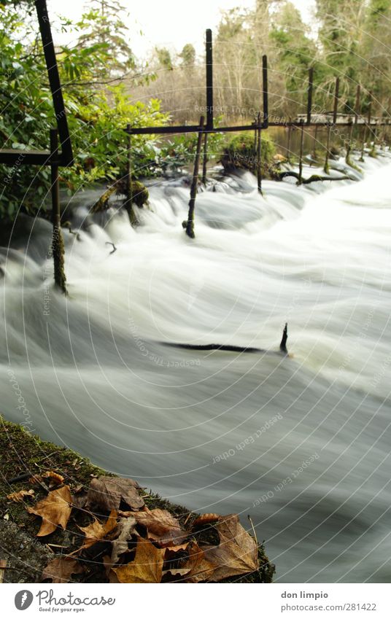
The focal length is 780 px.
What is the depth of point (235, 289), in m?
4.66
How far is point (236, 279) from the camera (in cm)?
466.6
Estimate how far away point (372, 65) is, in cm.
460.8
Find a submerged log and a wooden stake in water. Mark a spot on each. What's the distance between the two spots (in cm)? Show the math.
Submerged log: at (230, 345), depth ≈ 460.1 cm
Wooden stake in water: at (56, 213), depth ≈ 493.0 cm
Offset across the image ≈ 136.3 cm
Depth offset = 493.0 - 460.1 = 32.9 cm
Straight-line distance = sqrt(offset across the image^2 + depth offset^2) = sqrt(136.3^2 + 32.9^2) = 140.2 cm
